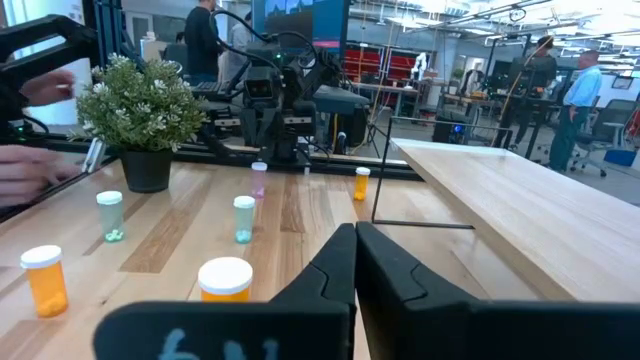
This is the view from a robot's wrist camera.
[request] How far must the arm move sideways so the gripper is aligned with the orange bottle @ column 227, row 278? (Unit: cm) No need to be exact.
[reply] left: 9 cm
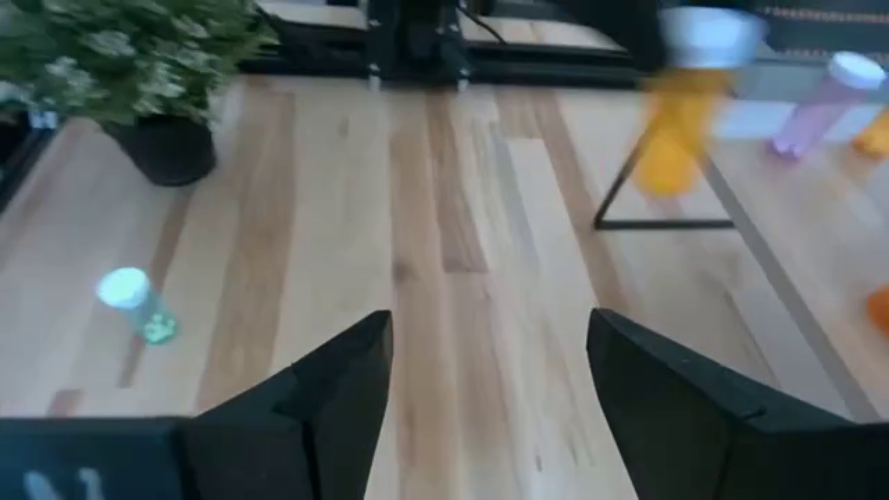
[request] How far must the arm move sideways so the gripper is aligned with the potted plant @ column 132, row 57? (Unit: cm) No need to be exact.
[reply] left: 21 cm
